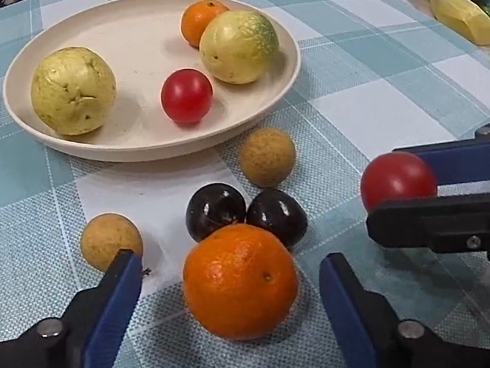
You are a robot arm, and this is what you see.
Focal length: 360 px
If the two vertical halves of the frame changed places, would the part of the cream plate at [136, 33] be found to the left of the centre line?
no

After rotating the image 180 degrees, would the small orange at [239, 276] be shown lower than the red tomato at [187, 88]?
no

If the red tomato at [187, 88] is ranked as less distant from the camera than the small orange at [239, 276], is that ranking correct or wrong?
wrong

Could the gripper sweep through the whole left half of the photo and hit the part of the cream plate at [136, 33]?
yes

